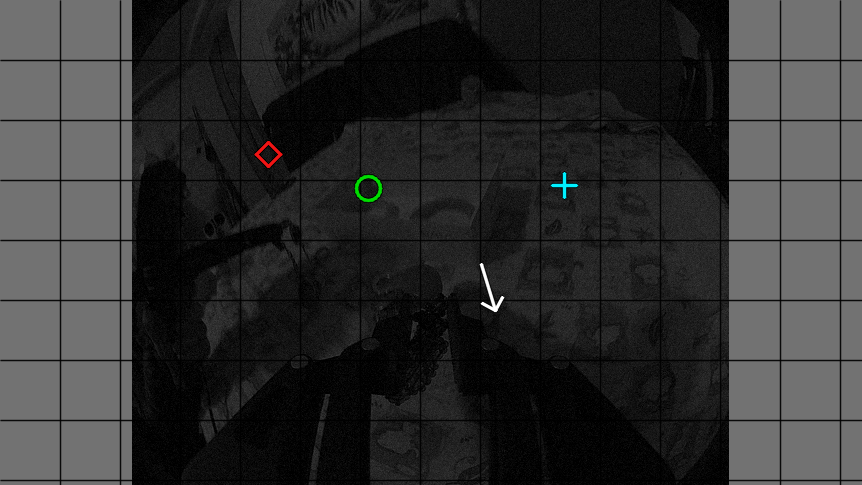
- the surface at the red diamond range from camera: 192.1 centimetres
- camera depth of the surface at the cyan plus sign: 21.9 centimetres
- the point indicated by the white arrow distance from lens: 14.4 centimetres
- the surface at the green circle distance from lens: 30.2 centimetres
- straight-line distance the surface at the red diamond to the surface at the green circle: 249.7 centimetres
